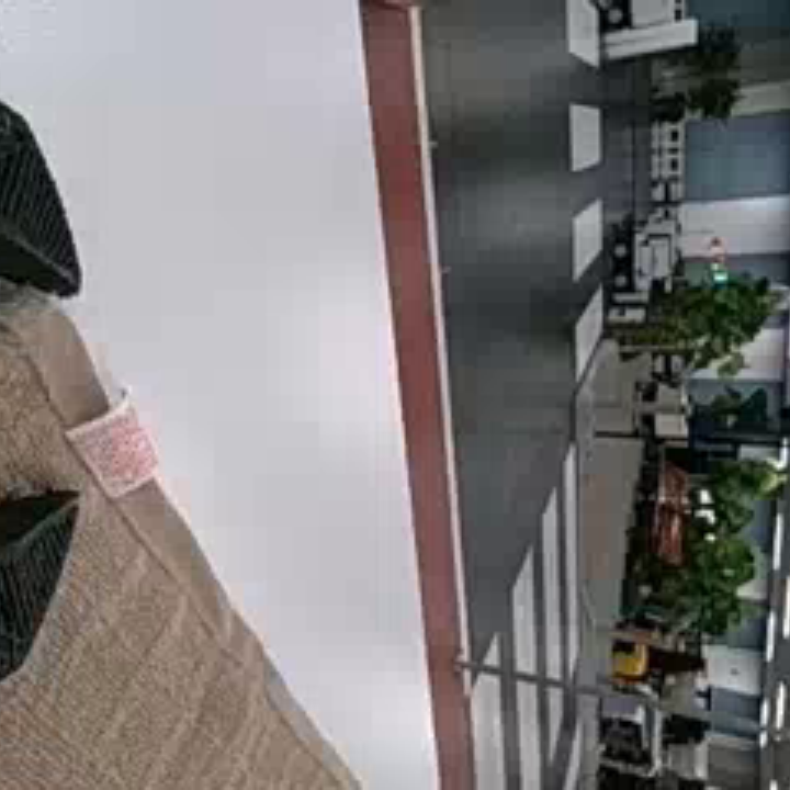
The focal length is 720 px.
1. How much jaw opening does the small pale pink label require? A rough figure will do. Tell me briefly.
0.02 metres or so.
